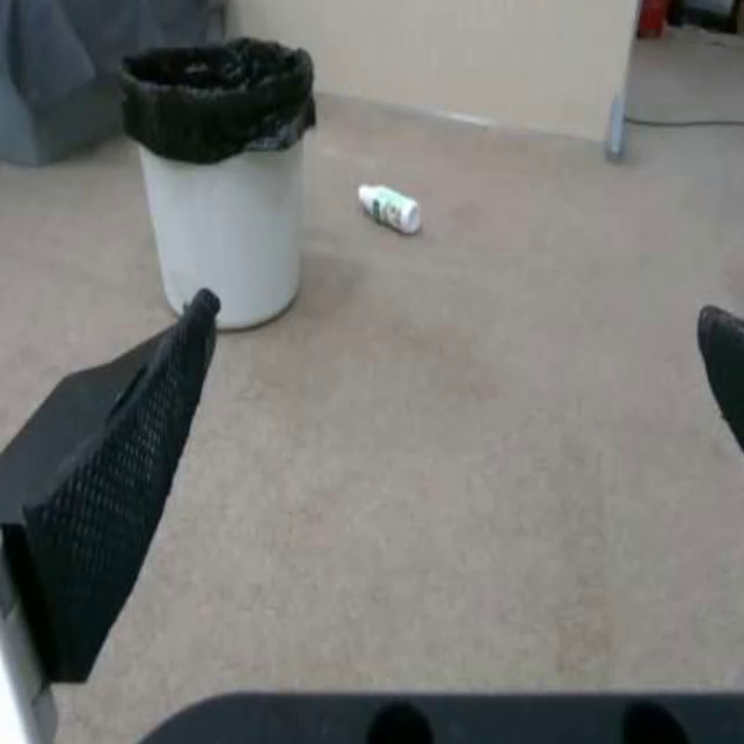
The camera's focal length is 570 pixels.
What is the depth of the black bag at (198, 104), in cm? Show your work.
Physical span ≈ 22.8 cm
Opposite edges: (123, 114), (312, 89)
Span in the image = √((312 − 123)² + (114 − 89)²) = 191 px
Distance from the camera = focal length × physical span / span in the image = 570 × 22.8 / 191 = 68.0 cm
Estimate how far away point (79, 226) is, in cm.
98.3
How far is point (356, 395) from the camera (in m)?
0.71
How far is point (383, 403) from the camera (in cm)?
70.2
